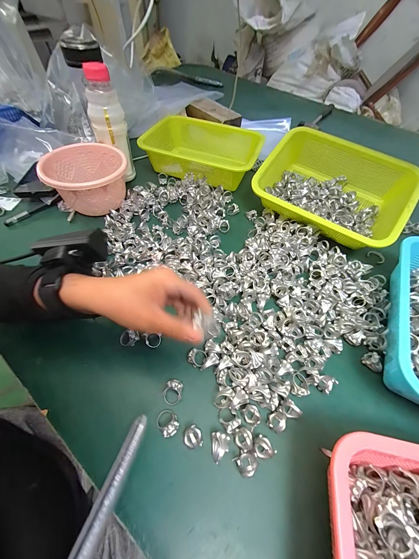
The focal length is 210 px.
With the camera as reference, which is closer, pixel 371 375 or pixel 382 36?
pixel 371 375

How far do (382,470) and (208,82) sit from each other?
124.2 cm

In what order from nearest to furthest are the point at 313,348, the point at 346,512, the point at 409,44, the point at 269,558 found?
the point at 346,512 < the point at 269,558 < the point at 313,348 < the point at 409,44

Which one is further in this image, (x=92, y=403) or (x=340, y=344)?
(x=340, y=344)

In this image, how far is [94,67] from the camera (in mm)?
358

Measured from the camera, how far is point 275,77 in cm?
156.4

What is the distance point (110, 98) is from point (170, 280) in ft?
1.381

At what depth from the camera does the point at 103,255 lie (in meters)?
0.226

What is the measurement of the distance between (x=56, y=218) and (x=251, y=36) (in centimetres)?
191.6

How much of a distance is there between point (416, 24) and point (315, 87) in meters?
0.531

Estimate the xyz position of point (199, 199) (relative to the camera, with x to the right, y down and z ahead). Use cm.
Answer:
(-2.1, -17.4, 46.6)

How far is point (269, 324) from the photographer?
11.92 inches

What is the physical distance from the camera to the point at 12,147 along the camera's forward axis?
531mm

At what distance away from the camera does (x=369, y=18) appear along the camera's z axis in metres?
1.322

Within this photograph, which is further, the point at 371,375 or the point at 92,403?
the point at 371,375

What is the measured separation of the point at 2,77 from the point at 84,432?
81.1 cm

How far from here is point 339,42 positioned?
1197 millimetres

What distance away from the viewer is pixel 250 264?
0.365 metres

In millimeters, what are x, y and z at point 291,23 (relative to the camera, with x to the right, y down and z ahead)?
(506, -1581, 1328)

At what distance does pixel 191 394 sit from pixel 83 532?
0.139 metres

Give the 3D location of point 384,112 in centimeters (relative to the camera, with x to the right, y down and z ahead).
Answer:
(108.1, -103.5, 132.8)

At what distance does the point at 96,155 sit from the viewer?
0.439 m

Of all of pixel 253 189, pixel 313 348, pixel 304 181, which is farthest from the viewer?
pixel 304 181
